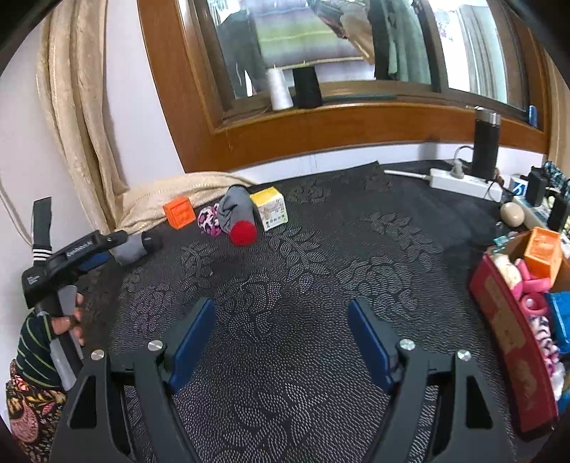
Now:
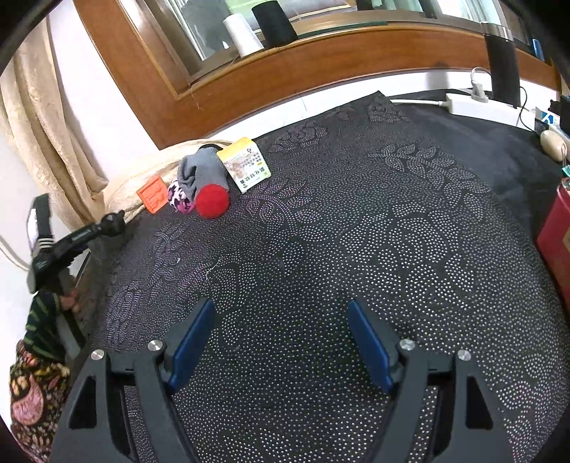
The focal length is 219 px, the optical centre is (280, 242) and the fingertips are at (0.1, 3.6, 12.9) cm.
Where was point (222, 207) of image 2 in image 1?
[252, 240]
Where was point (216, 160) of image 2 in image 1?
[250, 202]
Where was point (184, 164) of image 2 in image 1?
[226, 200]
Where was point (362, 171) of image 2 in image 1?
[354, 230]
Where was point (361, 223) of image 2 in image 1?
[350, 266]
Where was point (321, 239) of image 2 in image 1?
[324, 273]
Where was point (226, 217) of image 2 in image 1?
[253, 247]
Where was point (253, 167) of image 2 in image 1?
[277, 214]
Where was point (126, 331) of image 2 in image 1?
[157, 324]
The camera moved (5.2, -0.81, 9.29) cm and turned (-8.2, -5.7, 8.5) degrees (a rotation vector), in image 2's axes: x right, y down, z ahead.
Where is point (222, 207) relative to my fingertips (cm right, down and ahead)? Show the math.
Match in image 1: (252, 240)
Lens distortion: small
With the camera's turn undone = (252, 240) rotated by (8.2, 5.7, -8.5) degrees = (271, 211)
Disparity in x = 271 − 222 = 49 px
Pixels from centre = 271 − 280 = -9 px
Depth = (focal length × move right − pixels from centre × move ahead) ÷ disparity = (219 × 5.2 − (-9) × 9.29) ÷ 49 = (1138.8 − (-83.61)) ÷ 49 = 1222.41 ÷ 49 = 24.9 cm
Right of the camera ≈ -6.7 cm
Down from the camera ≈ -4.1 cm
From the fingertips = (right, down, depth) − fingertips = (-6.7, -4.1, 24.9) − (0.1, 3.6, 12.9) = (-6.8, -7.7, 12.0) cm
Between the fingers? no
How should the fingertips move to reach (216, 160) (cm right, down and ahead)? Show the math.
Match in image 1: (250, 202)
Lens distortion: too large to triangulate
Depth ≈ 25.4 cm
Right of the camera ≈ -8.0 cm
Down from the camera ≈ -10.3 cm
From the fingertips = (right, down, depth) − fingertips = (-8.0, -10.3, 25.4) − (0.1, 3.6, 12.9) = (-8.1, -13.9, 12.5) cm
Between the fingers? no
